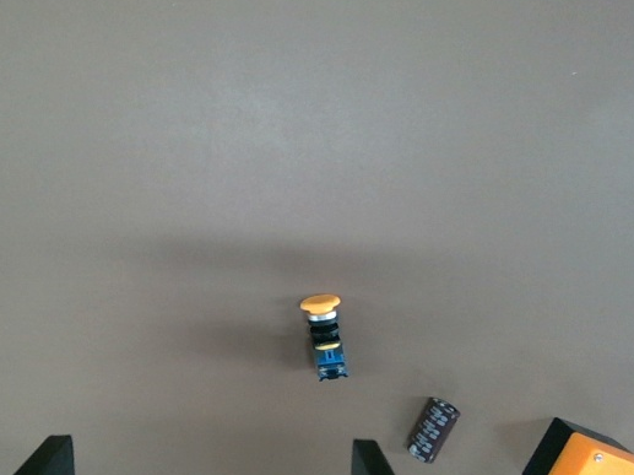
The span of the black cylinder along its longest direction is 66mm.
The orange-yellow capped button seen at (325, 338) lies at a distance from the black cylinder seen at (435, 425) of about 147mm.
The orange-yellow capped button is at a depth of 460mm.
